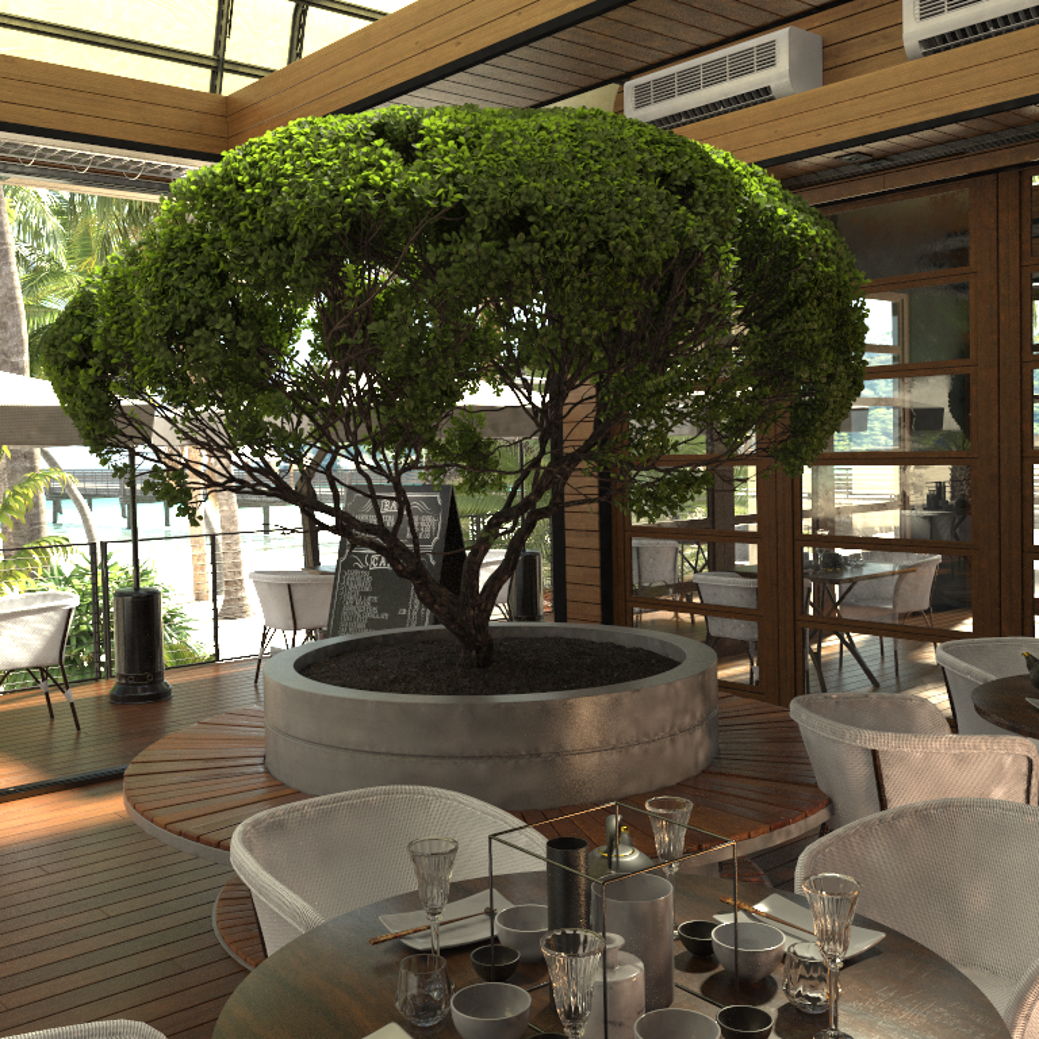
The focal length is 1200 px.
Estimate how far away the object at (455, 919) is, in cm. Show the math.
Edge pixels: (371, 940), (512, 906)
Physical size ≈ 25.5 cm
Size in pixels = √((512 - 371)² + (940 - 906)²) = 145 px
Depth = focal length · physical size / size in pixels = 1200 · 25.5 / 145 = 211.0 cm
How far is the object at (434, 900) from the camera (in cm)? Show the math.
Edge pixels: (435, 836), (435, 956)
Physical size ≈ 18.8 cm
Size in pixels = 956 - 836 = 120 px
Depth = focal length · physical size / size in pixels = 1200 · 18.8 / 120 = 188.0 cm
